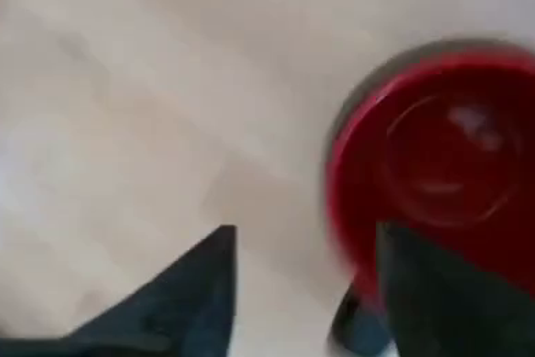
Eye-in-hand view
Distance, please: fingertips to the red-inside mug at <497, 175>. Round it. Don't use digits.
Thirteen centimetres
